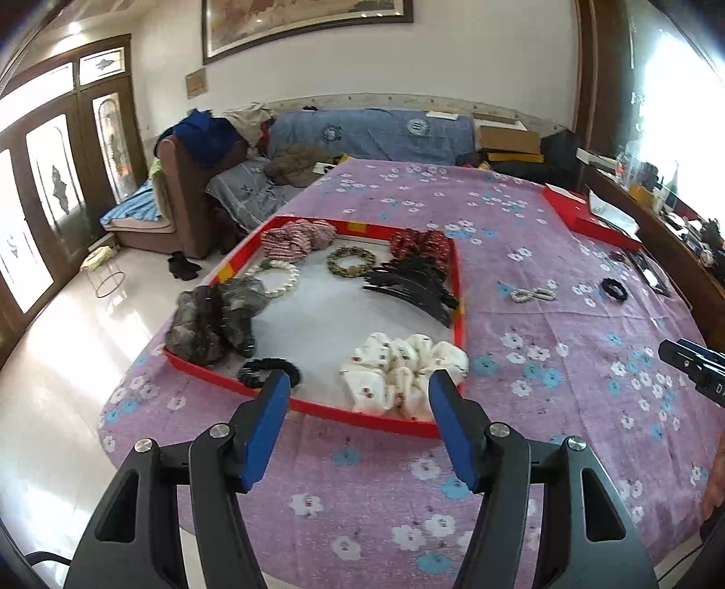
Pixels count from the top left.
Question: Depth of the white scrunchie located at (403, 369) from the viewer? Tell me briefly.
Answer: Looking through the camera, the white scrunchie located at (403, 369) is about 20.5 centimetres away.

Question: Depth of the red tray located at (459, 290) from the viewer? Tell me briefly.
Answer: Looking through the camera, the red tray located at (459, 290) is about 28.0 centimetres away.

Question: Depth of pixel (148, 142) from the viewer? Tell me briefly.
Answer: Looking through the camera, pixel (148, 142) is about 227.9 centimetres away.

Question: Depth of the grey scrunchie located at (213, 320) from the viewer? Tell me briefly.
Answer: Looking through the camera, the grey scrunchie located at (213, 320) is about 22.5 centimetres away.

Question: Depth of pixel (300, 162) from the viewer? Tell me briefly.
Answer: Looking through the camera, pixel (300, 162) is about 163.2 centimetres away.

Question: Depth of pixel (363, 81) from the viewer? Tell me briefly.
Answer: Looking through the camera, pixel (363, 81) is about 154.3 centimetres away.

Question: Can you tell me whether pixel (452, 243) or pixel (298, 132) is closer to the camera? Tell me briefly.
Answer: Out of pixel (452, 243) and pixel (298, 132), closest to the camera is pixel (452, 243).

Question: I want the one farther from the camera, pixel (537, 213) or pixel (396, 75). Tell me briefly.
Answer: Between pixel (537, 213) and pixel (396, 75), the greater distance from the camera belongs to pixel (396, 75).

